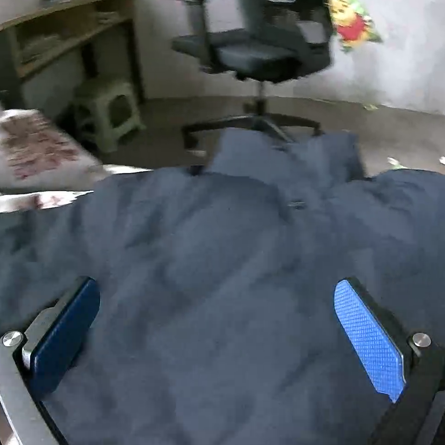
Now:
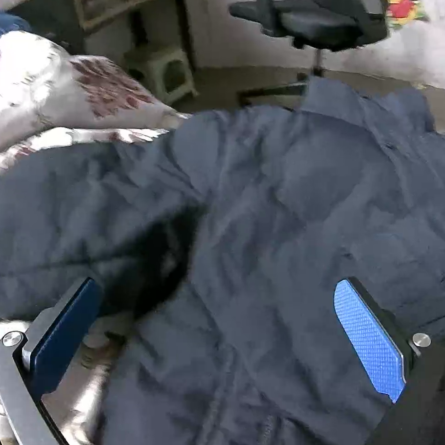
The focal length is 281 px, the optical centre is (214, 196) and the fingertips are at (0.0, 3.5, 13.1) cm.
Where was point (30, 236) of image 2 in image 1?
out of view
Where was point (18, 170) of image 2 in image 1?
out of view
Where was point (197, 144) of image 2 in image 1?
[98, 216]
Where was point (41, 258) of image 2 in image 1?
out of view
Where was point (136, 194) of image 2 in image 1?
[39, 272]
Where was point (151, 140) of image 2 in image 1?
[66, 206]
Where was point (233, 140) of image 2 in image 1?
[132, 210]
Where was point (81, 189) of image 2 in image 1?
out of view
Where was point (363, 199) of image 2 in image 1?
[253, 277]
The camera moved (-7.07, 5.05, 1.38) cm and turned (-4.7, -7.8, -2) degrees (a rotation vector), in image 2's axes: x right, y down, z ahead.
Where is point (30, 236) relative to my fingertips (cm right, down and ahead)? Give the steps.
Match in image 1: out of view, so can't triangulate
Estimated depth ≈ 18.4 cm
Right of the camera ≈ -14.4 cm
Down from the camera ≈ 3.1 cm
Offset = (right, down, depth) - fingertips = (-14.4, 3.1, 18.4) - (0.0, 3.5, 13.1) = (-14.4, -0.4, 5.3) cm
Would closing now pinch that exact spot? no
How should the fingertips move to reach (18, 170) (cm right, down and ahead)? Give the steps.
Match in image 1: out of view, so can't triangulate
Estimated depth ≈ 24.5 cm
Right of the camera ≈ -20.8 cm
Down from the camera ≈ -2.8 cm
Offset = (right, down, depth) - fingertips = (-20.8, -2.8, 24.5) - (0.0, 3.5, 13.1) = (-20.8, -6.3, 11.4) cm
Would closing now pinch that exact spot? no
